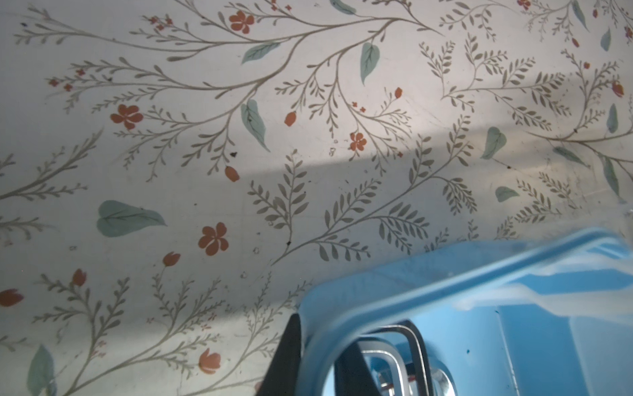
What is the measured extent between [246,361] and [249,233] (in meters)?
0.065

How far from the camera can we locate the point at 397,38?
17.5cm

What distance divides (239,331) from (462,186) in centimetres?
17.8

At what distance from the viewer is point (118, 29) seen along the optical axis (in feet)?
0.436

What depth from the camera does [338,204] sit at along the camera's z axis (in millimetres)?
148

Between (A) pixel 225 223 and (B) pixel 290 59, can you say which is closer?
(A) pixel 225 223

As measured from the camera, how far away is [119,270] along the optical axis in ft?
0.388

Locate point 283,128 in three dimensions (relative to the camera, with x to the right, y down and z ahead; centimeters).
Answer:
(-2.1, -4.2, 14.7)

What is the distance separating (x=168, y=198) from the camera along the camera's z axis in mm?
127

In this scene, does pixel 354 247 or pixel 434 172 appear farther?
pixel 434 172

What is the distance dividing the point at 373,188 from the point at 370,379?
0.109 meters

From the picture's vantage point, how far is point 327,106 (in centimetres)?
15.5

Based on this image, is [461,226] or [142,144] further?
[461,226]

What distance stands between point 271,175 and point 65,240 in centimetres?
10.9

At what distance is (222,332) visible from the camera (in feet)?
0.408

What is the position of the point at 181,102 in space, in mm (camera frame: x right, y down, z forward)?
(-81, -54, 135)

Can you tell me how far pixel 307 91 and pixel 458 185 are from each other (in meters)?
0.128

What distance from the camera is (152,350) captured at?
0.117 metres

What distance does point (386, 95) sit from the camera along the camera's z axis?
0.546 ft

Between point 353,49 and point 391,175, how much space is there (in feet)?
0.299

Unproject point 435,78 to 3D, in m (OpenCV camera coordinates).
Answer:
(0.094, -0.088, 0.178)
